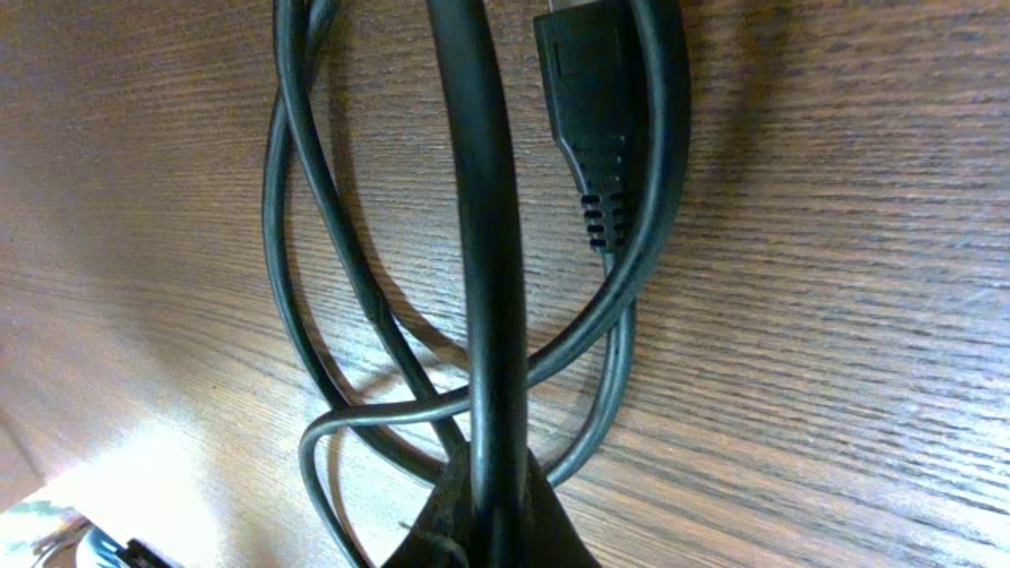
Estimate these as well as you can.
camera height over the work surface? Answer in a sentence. The lens's height over the work surface is 3.4 in.
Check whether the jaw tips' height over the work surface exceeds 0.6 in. Yes
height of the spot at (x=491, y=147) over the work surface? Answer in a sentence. Relative to the work surface, the height of the spot at (x=491, y=147) is 1.5 in.
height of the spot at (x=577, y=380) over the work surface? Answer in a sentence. Measured up from the work surface, the spot at (x=577, y=380) is at 0.0 in.
